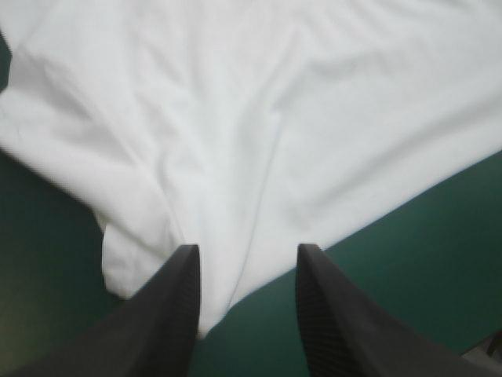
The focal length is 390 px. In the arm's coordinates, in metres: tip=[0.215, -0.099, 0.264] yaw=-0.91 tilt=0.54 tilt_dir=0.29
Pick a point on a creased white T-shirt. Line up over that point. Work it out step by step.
Creased white T-shirt: pixel (246, 129)
Spot straight below the gripper: (200, 244)
Gap right in the image ≈ 0.039 m
Gap up in the image ≈ 0.090 m
Image right, in the arm's axes = (cos(yaw), sin(yaw)) = (cos(-0.91), sin(-0.91)) = (0.614, -0.790)
Image up, in the arm's axes = (-sin(yaw), cos(yaw)) = (0.790, 0.614)
Move = gap right * image right + gap up * image up = 0.039 * (0.614, -0.790) + 0.090 * (0.790, 0.614) = (0.095, 0.024) m
Target = tip + move = (0.215, -0.099) + (0.095, 0.024) = (0.310, -0.075) m
Distance to move = sqrt(0.095^2 + 0.024^2) = 0.098 m
Lined up to begin with (within 0.02 m)? 0.098 >= 0.02, so no
